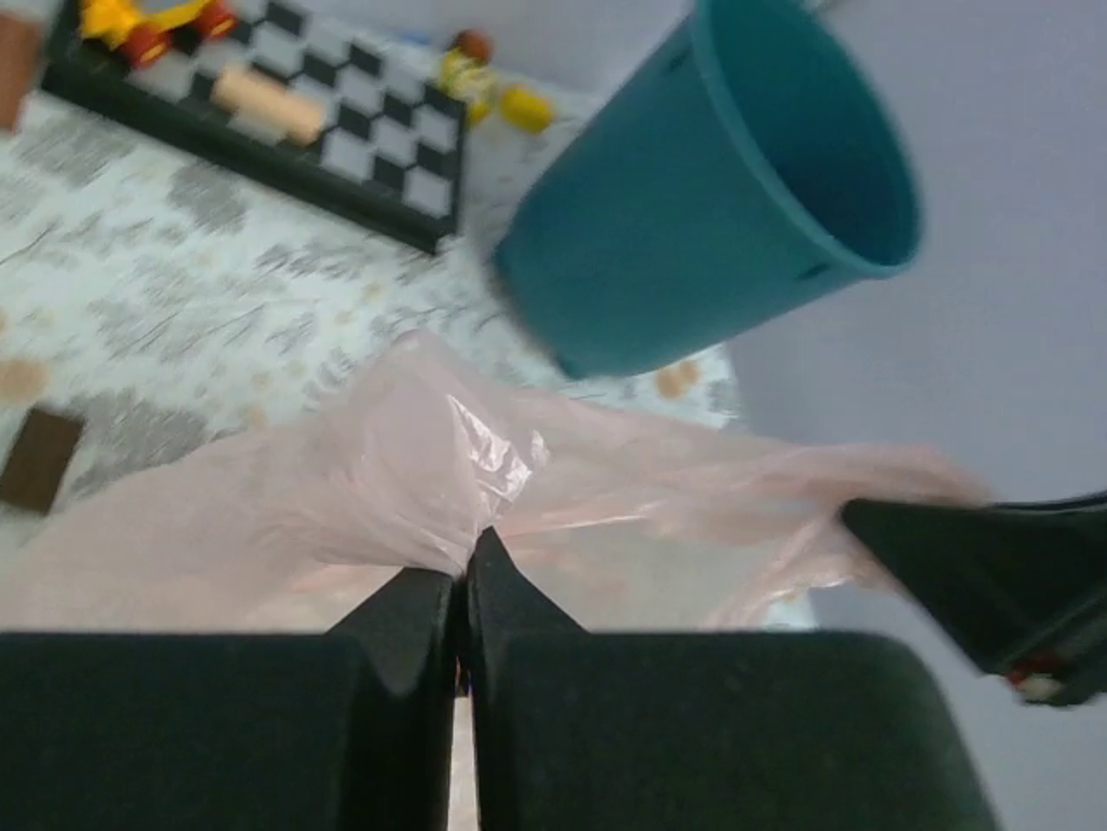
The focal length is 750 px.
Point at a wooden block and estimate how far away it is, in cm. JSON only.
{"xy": [31, 476], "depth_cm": 41.3}
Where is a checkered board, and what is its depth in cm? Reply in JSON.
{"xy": [377, 172], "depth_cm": 59.4}
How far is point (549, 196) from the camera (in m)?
0.599
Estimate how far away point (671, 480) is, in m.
0.301
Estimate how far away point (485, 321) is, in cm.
65.6
